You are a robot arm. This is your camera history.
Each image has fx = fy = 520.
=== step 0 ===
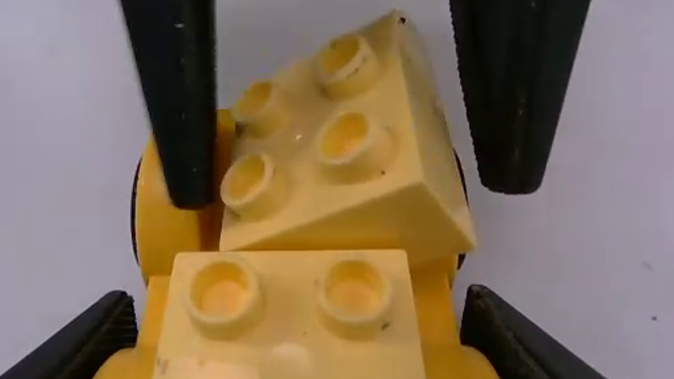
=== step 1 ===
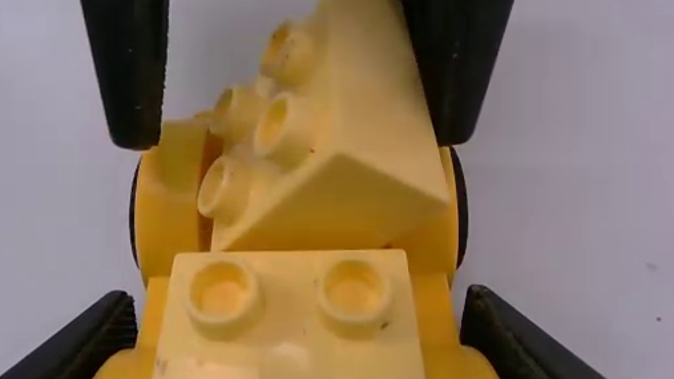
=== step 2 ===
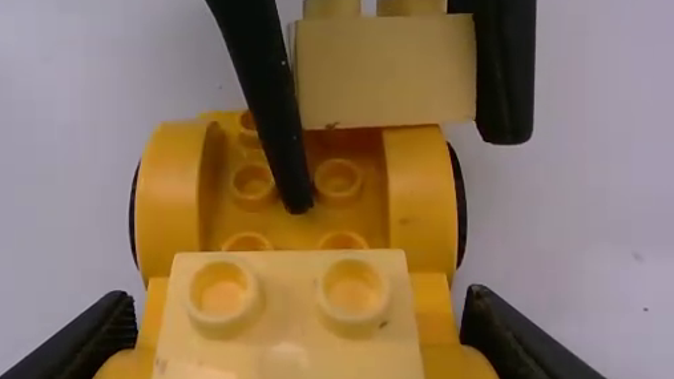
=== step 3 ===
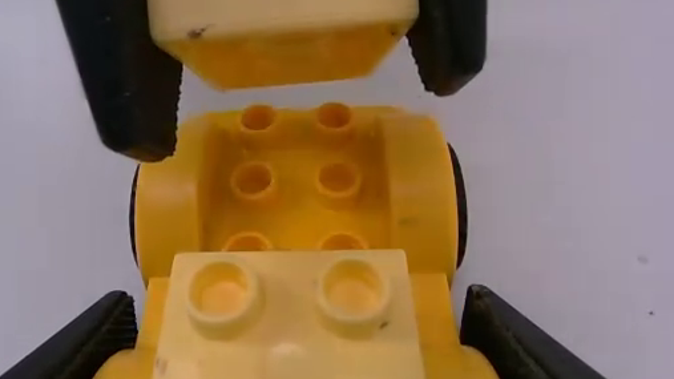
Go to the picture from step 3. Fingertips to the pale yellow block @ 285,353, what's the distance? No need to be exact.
3 centimetres, roughly.

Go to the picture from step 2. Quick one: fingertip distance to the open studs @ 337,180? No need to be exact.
3 centimetres in a straight line.

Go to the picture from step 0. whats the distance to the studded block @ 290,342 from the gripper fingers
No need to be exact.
Distance is 3 centimetres.

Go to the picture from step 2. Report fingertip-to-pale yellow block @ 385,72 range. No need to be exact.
Estimated at 5 centimetres.

